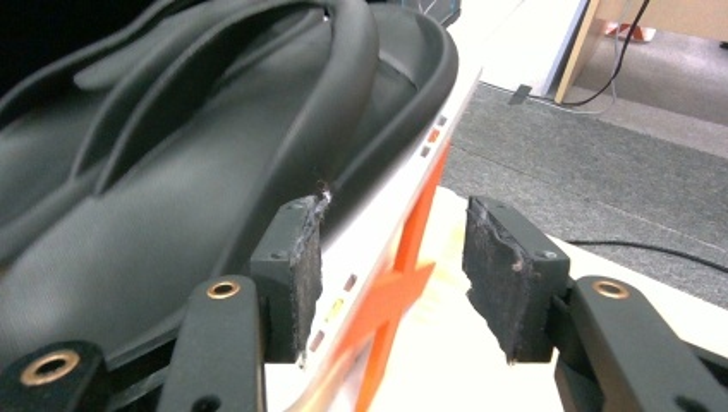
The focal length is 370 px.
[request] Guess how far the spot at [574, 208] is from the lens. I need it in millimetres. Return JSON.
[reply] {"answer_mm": 1131}
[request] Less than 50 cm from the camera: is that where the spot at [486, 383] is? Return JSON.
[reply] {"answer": true}
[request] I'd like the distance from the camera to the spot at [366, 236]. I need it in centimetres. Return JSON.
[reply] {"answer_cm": 16.9}
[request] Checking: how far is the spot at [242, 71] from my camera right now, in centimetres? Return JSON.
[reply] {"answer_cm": 20.4}
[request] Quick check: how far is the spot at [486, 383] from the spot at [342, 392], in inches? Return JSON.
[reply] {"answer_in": 4.2}
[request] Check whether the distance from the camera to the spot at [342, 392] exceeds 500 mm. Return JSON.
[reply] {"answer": false}
